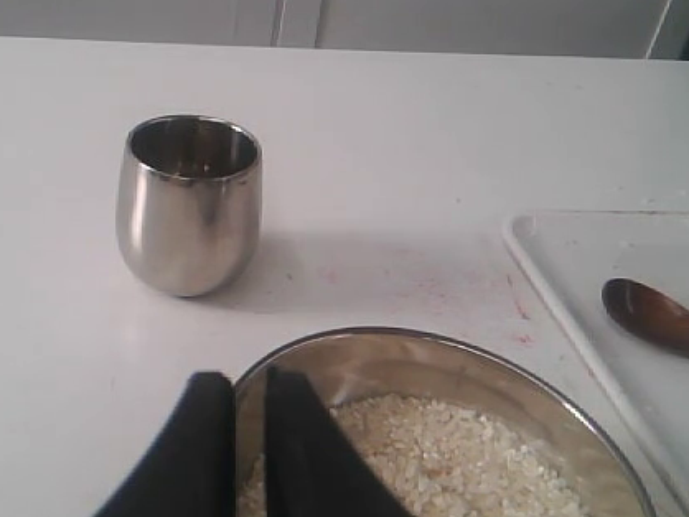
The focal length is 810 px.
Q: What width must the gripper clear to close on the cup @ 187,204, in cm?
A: Around 7.9 centimetres.
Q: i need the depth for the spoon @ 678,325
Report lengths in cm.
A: Around 47.0 centimetres.
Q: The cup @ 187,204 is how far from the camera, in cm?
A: Around 42.3 centimetres.
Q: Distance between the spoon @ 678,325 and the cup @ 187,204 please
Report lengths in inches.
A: Around 11.5 inches.
